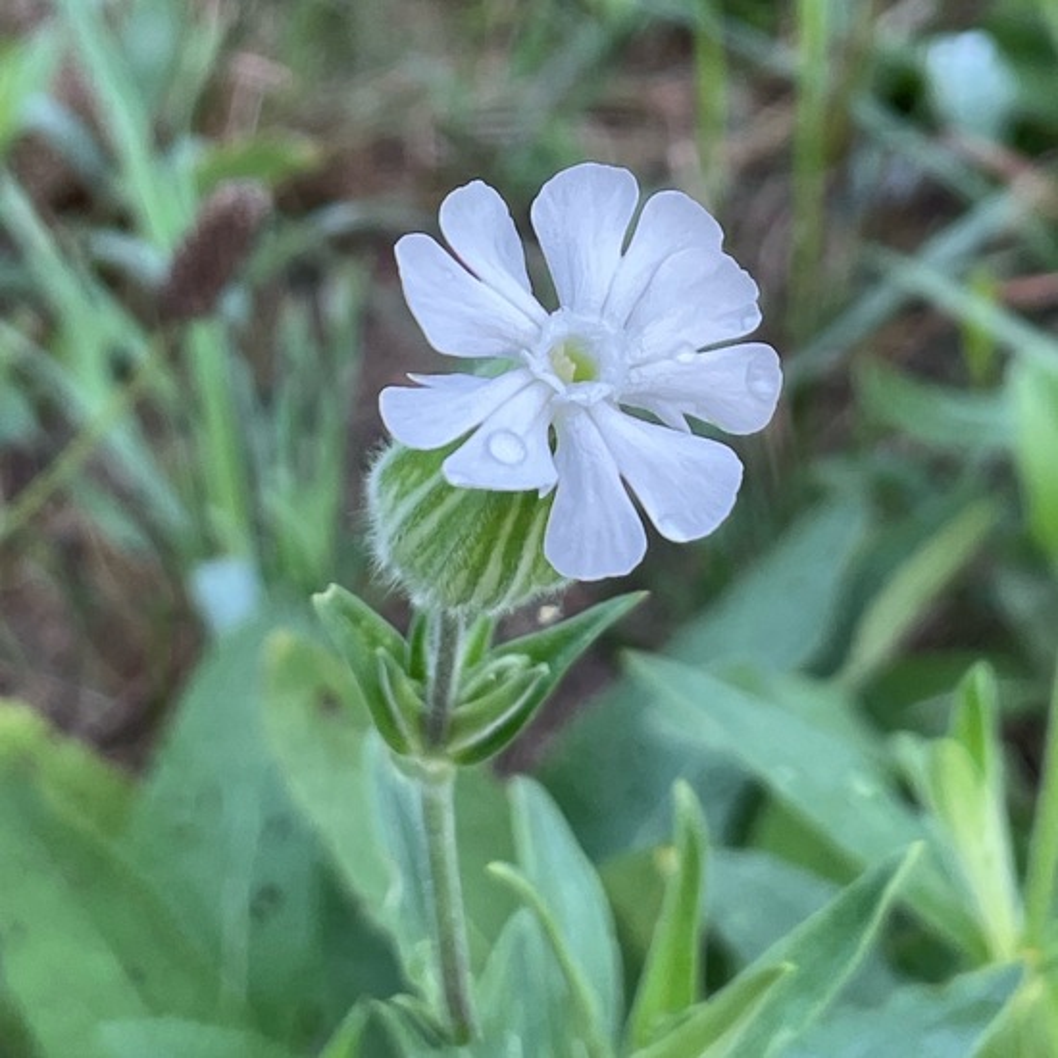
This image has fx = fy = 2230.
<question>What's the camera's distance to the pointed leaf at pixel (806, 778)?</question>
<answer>197 mm.</answer>
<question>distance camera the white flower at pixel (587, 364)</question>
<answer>136 mm.</answer>
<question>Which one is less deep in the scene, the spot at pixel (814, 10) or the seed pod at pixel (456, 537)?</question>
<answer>The seed pod at pixel (456, 537).</answer>
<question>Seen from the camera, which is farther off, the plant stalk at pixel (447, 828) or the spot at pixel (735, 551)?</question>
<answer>The spot at pixel (735, 551).</answer>
